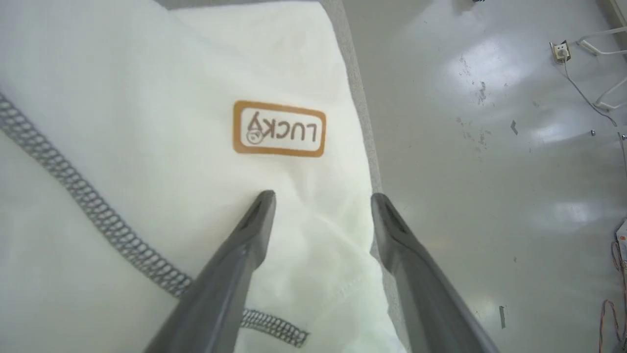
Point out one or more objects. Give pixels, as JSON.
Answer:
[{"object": "orange-framed tag", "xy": [279, 128]}, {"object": "white garment", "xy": [147, 147]}]

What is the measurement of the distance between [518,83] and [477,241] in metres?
0.723

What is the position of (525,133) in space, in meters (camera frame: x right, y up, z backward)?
(0.836, 0.165, -0.921)

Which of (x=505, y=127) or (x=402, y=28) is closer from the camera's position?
(x=402, y=28)

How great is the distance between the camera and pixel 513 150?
869 mm

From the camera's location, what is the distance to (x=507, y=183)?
0.824 m

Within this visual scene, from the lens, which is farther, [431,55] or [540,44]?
[540,44]

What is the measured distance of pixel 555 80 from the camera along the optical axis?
43.52 inches

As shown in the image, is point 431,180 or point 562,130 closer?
point 431,180

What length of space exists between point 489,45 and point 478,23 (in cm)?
9.7

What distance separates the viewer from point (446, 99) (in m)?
0.768

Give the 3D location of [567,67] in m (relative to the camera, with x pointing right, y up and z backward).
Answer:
(1.349, 0.572, -1.197)

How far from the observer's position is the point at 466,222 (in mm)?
713

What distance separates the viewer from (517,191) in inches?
33.09

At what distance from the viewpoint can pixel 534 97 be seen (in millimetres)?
997

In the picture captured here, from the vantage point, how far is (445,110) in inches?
29.76

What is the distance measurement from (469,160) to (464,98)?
0.711ft

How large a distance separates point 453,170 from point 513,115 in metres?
0.446
